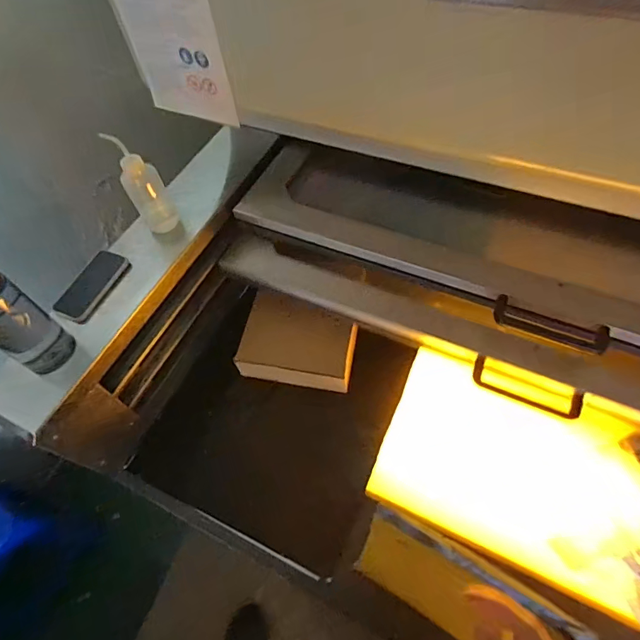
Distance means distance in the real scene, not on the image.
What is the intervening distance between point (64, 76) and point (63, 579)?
154.9 centimetres

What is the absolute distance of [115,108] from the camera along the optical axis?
1418mm

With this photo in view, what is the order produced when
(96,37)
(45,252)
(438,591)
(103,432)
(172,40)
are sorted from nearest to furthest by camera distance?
(172,40) < (438,591) < (103,432) < (96,37) < (45,252)

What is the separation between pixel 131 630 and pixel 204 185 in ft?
4.500

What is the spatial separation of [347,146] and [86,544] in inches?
57.47

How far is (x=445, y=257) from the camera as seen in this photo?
3.704 ft

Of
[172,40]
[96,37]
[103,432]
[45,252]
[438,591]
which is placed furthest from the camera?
[45,252]

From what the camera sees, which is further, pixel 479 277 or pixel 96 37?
pixel 96 37

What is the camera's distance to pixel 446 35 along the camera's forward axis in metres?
0.607

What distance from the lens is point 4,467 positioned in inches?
53.98

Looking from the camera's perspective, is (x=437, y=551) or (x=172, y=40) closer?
(x=172, y=40)

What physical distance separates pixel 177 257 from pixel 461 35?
661 mm

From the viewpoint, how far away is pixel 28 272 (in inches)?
56.07

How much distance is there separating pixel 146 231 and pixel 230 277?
8.58 inches

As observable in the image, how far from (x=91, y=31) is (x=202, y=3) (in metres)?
0.883

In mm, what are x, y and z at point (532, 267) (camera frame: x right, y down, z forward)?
(548, -139, 1097)

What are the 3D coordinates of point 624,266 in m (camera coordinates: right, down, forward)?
(0.647, -0.116, 0.905)

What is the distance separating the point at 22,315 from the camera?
677 millimetres

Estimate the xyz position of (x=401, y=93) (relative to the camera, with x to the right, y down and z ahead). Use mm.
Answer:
(137, -381, 700)

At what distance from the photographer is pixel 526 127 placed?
23.02 inches

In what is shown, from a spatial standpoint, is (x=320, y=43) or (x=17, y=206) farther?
(x=17, y=206)

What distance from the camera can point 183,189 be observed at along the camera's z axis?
3.402 feet

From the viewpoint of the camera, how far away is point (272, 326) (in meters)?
1.048
